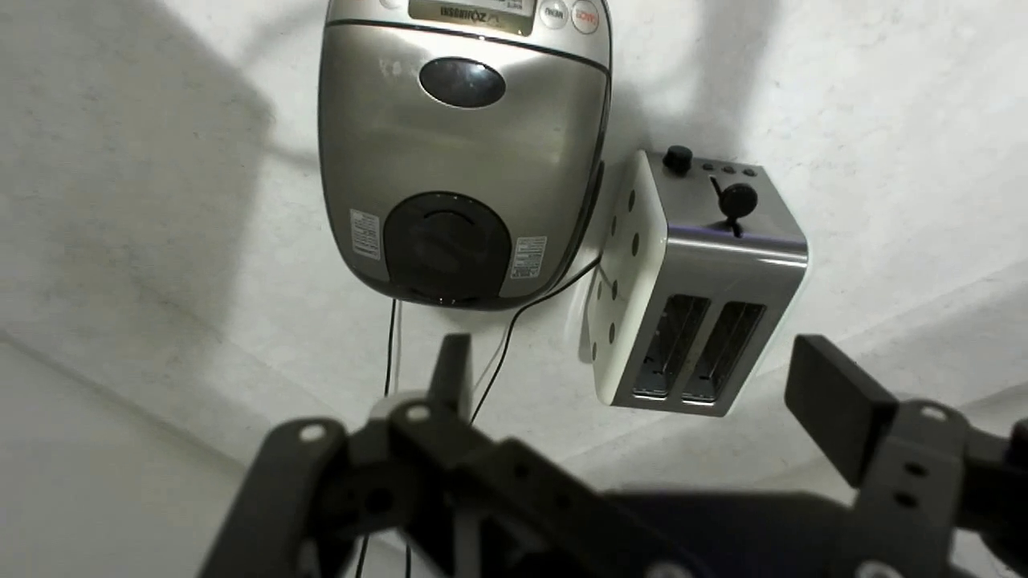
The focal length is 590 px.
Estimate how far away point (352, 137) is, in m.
0.433
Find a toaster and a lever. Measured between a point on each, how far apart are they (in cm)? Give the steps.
Toaster: at (707, 277), depth: about 52.2 cm
Lever: at (737, 200), depth: about 51.1 cm
Difference in the image plane: about 7.1 cm
Depth difference = 52.2 - 51.1 = 1.1 cm
Distance = sqrt(difference in the image plane^2 + depth difference^2) = sqrt(7.1^2 + 1.1^2) = 7.2 cm
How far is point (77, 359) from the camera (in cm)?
69.3
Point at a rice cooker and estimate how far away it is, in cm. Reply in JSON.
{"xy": [463, 160], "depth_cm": 43.0}
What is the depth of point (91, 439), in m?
0.670
